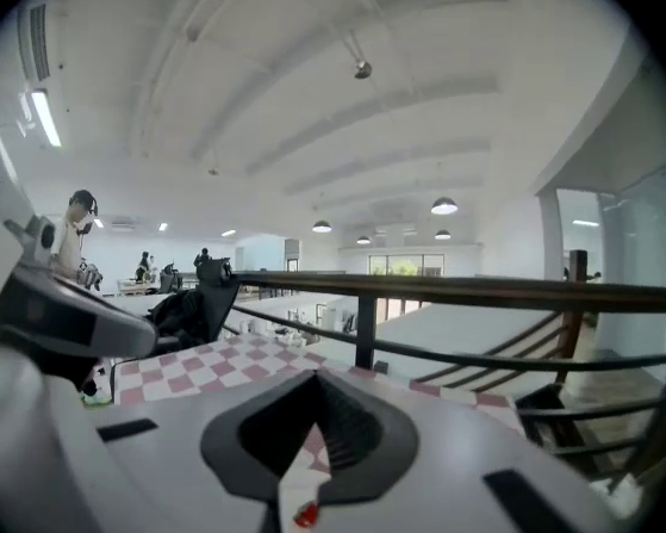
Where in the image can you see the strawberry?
(306, 518)

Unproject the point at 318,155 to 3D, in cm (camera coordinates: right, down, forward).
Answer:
(-25.0, -217.3, 323.1)

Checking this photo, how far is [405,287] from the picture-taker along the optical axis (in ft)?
1.643

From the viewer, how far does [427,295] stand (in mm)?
475

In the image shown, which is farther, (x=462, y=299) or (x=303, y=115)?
(x=303, y=115)

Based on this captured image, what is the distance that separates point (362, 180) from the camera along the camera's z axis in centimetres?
397.8

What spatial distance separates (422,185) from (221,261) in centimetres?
451.4

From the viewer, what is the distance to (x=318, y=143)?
2.926 m

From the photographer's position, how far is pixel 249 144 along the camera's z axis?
106.79 inches

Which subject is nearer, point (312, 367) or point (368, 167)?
point (312, 367)

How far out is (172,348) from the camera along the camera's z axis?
0.500m

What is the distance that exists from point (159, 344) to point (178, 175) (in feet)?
13.925

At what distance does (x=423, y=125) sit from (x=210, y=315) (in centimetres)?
380.3

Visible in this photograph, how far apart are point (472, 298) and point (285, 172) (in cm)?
410.8

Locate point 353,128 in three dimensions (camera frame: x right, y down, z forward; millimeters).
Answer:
(370, -2305, 2620)

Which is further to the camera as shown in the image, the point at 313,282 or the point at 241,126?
the point at 241,126

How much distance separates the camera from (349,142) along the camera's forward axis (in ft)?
9.629

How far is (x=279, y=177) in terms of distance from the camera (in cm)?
373.9
